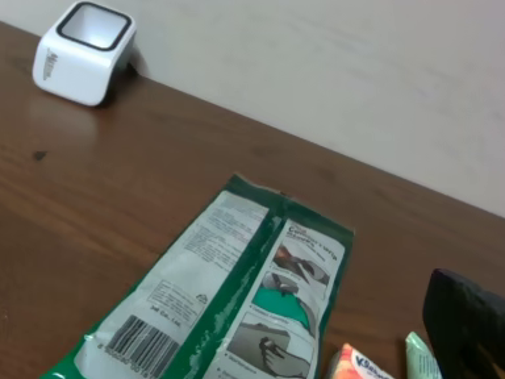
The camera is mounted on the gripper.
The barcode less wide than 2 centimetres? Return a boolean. false
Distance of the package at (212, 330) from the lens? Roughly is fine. 28 centimetres
